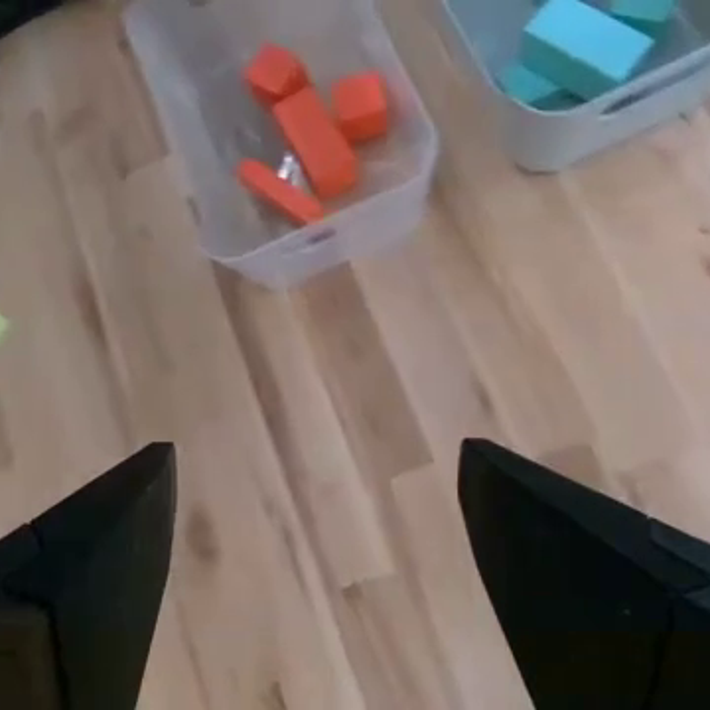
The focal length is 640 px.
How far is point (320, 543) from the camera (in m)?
0.386
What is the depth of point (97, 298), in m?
0.462
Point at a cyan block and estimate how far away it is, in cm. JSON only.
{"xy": [582, 48], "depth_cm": 35.0}
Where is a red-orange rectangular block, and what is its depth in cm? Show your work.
Location: (316, 139)
Edges: (293, 94), (344, 190)
Size in the image = √((344 − 293)² + (190 − 94)²) = 109 px
Real size ≈ 6.9 cm
Depth = focal length × real size / size in the image = 640 × 6.9 / 109 = 40.5 cm
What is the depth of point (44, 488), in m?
0.445
